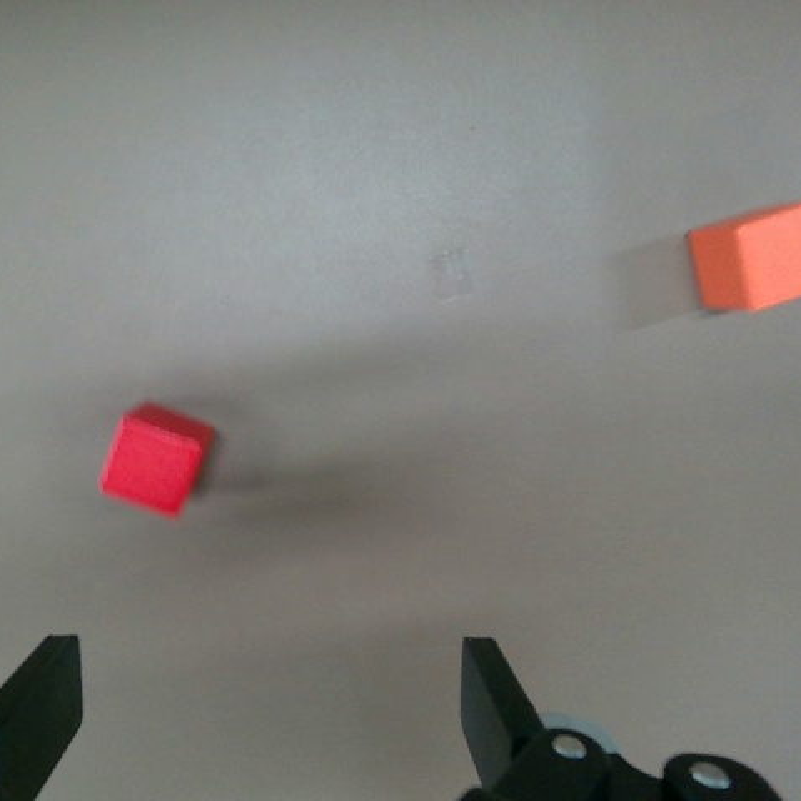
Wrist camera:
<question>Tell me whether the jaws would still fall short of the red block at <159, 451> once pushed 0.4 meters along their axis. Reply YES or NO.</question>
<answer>NO.</answer>
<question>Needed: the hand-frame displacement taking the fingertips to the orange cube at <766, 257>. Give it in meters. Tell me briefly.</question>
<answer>Travel 0.260 meters to the right, 0.128 meters up and 0.201 meters forward.</answer>
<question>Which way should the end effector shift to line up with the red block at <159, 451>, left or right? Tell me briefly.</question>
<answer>Left, I think.</answer>
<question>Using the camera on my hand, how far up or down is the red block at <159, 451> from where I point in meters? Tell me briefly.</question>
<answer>Jog 0.018 meters up.</answer>
